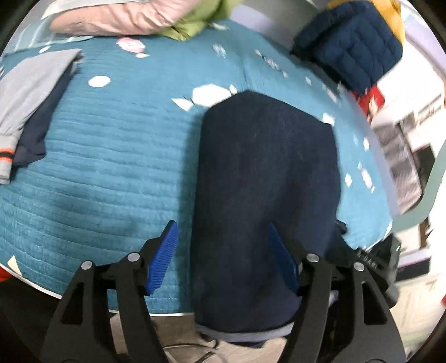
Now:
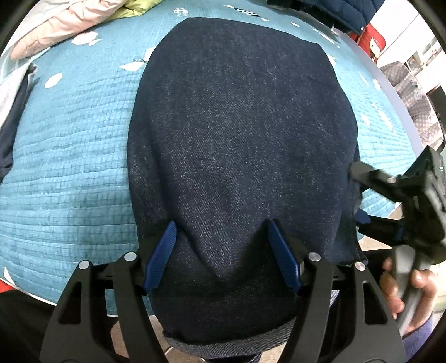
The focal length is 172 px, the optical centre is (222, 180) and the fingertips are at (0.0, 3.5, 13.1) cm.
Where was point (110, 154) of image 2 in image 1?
[169, 185]
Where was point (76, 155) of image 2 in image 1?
[134, 176]
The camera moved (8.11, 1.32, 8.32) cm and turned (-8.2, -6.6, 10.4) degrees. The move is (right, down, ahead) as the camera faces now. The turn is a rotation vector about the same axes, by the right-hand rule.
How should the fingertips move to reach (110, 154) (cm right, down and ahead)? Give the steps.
Match in image 1: (169, 185)
Lens distortion: too large to triangulate
Depth: about 17.1 cm
Right of the camera: about -13.2 cm
Down from the camera: about -3.1 cm
From the fingertips = (right, down, depth) - fingertips = (-13.2, -3.1, 17.1) - (0.0, 3.5, 13.1) = (-13.2, -6.6, 4.0) cm
If I closed now, would that point be between the fingertips? no
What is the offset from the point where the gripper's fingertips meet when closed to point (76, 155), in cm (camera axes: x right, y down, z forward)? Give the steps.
Match in image 1: (134, 176)
Lens distortion: too large to triangulate
Depth: about 15.9 cm
Right of the camera: about -18.5 cm
Down from the camera: about -3.2 cm
From the fingertips = (right, down, depth) - fingertips = (-18.5, -3.2, 15.9) - (0.0, 3.5, 13.1) = (-18.5, -6.7, 2.8) cm
If I closed now, would that point be between the fingertips? no
